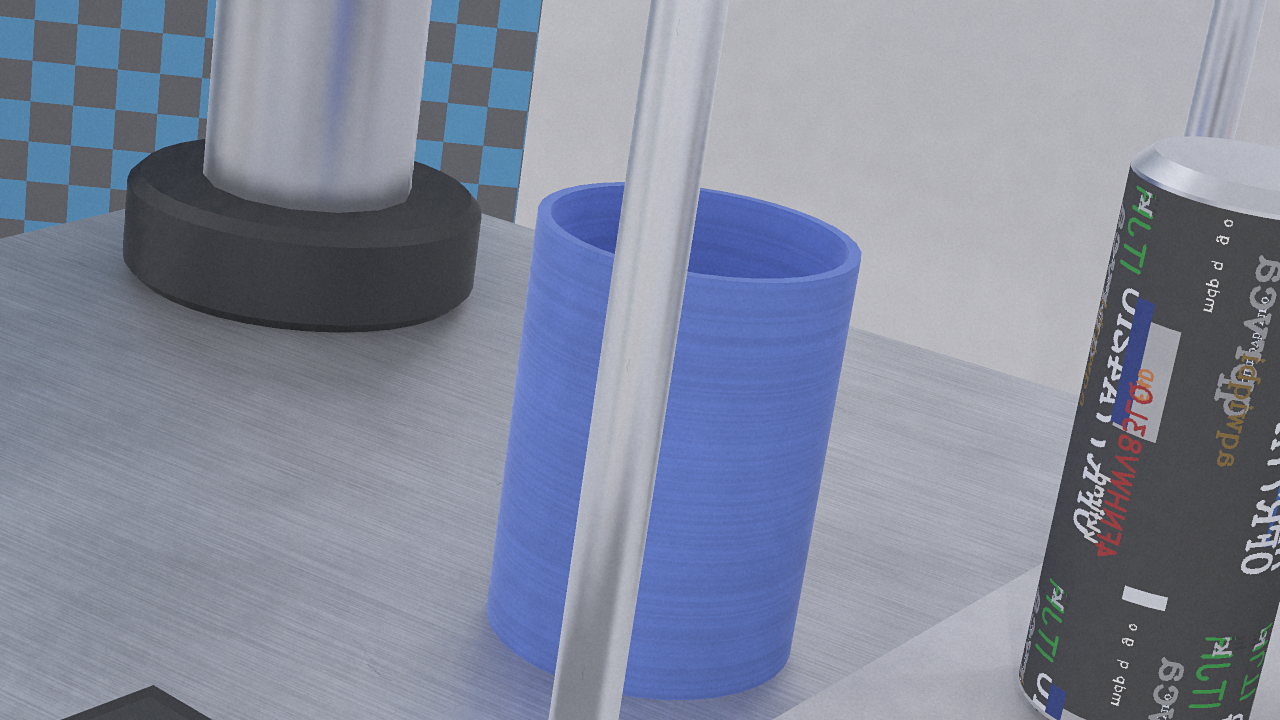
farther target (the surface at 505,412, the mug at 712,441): The surface at 505,412
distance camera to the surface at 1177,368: 47.1 centimetres
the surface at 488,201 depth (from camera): 274.9 centimetres
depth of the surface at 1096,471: 48.9 centimetres
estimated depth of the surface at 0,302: 72.5 centimetres
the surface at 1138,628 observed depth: 48.9 centimetres
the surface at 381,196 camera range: 75.9 centimetres
